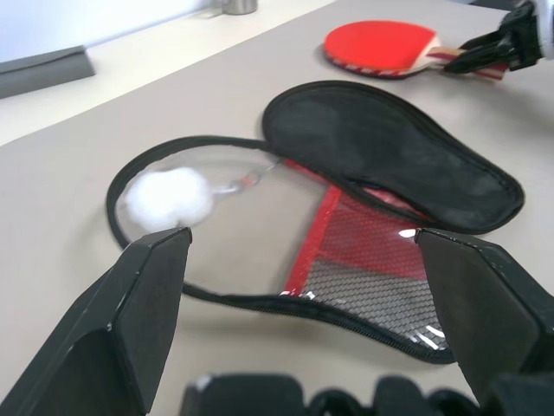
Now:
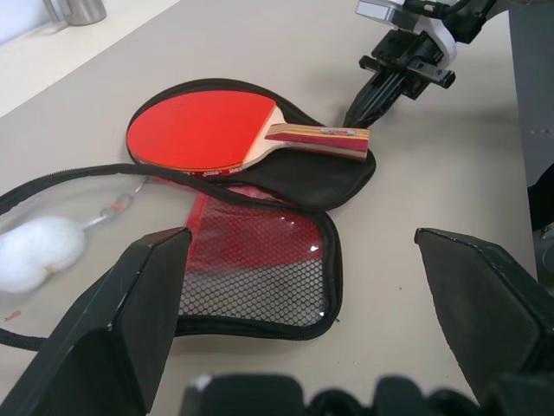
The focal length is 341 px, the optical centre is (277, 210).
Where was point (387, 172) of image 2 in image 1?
[539, 213]
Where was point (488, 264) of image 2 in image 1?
on the gripper
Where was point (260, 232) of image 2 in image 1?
[390, 239]
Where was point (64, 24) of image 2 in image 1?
[219, 12]
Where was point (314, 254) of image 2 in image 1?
hidden
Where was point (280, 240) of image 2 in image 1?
[412, 253]
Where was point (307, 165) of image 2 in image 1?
[449, 185]
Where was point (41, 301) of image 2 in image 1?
hidden
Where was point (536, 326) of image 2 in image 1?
on the gripper
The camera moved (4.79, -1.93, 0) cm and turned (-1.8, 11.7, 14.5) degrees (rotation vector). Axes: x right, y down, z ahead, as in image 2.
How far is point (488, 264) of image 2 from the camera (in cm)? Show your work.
In image 1: it moves with the camera, so can't triangulate
Depth by eye ≈ 7.0 cm
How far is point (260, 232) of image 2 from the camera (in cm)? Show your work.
In image 1: (390, 239)
Lens distortion: small
Without the rotation = (390, 239) rotated by (1.8, -11.7, -14.5) degrees = (319, 208)
Parallax in x = 319 - 260 = 59 px
Pixels from centre = 319 - 277 = 42 px
Depth = (focal length × move right - pixels from centre × move ahead) / parallax = (341 × 4.79 - 42 × 0) / 59 = (1633.39 - 0) / 59 = 1633.39 / 59 = 27.7 cm
